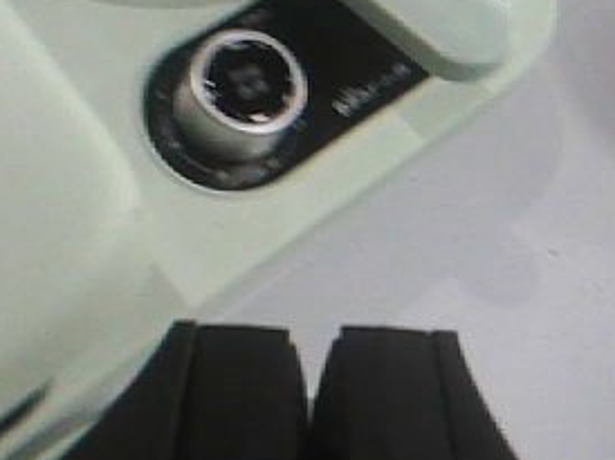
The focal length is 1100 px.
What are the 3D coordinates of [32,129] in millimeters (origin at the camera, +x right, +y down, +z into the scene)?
(-55, -20, 221)

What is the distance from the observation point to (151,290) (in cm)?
29.8

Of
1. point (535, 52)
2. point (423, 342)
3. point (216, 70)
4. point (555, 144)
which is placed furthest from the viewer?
point (555, 144)

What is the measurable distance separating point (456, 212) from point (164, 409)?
12.41 inches

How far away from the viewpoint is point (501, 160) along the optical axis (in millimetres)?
418

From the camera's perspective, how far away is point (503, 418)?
15.09 inches

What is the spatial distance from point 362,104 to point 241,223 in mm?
56

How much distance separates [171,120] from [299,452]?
0.226 metres

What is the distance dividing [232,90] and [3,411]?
0.113 meters

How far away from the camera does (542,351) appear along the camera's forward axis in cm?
39.6

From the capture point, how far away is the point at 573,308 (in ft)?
1.333

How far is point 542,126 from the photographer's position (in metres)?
0.429

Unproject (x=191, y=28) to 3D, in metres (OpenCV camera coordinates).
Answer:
(-0.035, -0.061, 0.327)

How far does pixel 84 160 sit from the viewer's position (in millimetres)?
222

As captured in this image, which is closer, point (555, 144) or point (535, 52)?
point (535, 52)

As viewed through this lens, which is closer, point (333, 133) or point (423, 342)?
point (423, 342)

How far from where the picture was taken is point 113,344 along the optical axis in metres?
0.291

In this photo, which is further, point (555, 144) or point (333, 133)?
point (555, 144)

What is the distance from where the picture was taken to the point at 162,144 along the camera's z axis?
310 millimetres

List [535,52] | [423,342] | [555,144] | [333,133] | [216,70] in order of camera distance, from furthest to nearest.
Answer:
[555,144], [535,52], [333,133], [216,70], [423,342]

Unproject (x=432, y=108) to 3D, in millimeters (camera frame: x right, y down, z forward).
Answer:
(39, -38, 343)

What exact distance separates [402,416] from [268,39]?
0.223 meters

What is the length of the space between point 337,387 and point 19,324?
0.125 meters
